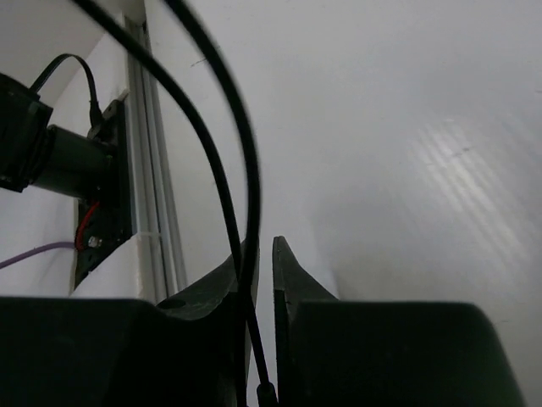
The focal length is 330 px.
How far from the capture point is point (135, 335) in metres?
0.031

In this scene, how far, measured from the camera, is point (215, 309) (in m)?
0.066

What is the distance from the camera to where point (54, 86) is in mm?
554

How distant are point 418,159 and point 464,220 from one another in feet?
0.117

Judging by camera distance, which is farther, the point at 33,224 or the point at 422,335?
the point at 33,224

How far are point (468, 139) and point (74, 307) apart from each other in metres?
0.158

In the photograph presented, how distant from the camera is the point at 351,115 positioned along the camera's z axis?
188mm

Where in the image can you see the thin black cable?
(251, 195)

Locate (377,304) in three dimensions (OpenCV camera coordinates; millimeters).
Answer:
(10, 11, 34)

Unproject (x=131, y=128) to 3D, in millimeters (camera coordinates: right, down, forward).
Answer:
(-155, -77, 350)

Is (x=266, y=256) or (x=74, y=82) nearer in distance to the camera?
(x=266, y=256)

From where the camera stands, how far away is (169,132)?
314mm

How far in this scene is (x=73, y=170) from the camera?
311mm

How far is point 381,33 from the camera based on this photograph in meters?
0.192

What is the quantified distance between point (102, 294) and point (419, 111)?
11.22 inches

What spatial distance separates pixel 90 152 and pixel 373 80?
277mm

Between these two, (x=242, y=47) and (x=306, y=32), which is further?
(x=242, y=47)

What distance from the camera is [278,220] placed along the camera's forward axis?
19.9 cm
